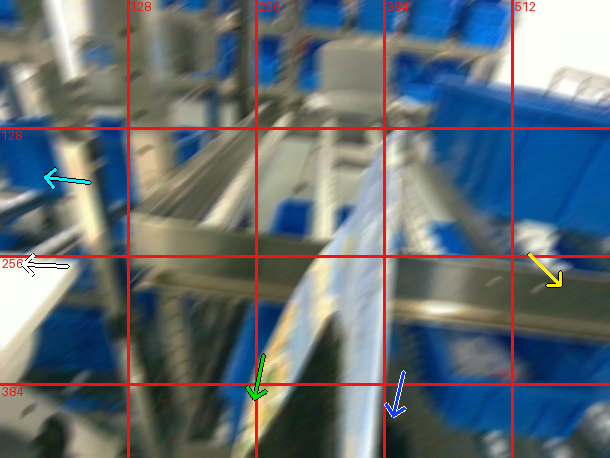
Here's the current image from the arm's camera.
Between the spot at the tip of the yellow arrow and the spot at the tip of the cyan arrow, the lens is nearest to the spot at the tip of the yellow arrow.
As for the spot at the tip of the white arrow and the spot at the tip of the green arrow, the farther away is the spot at the tip of the white arrow.
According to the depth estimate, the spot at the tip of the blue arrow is seven centimetres from the camera.
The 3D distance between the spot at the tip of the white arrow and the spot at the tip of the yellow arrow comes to eighty centimetres.
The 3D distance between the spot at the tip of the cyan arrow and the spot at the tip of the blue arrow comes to one hundred twenty-five centimetres.
